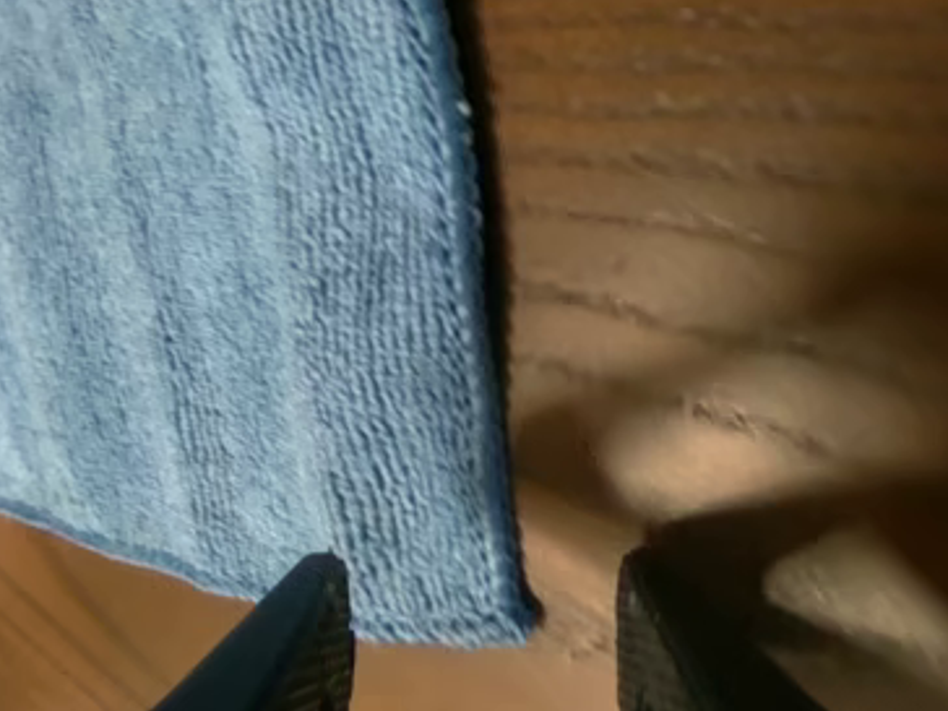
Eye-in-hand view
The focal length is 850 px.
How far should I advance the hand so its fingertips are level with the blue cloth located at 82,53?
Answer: 7.0 cm in the pointing direction.
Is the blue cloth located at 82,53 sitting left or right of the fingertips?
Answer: For the blue cloth located at 82,53, it's left.
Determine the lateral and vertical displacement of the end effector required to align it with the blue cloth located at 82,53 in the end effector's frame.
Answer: The gripper should go 6.5 cm to the left and 5.2 cm up.
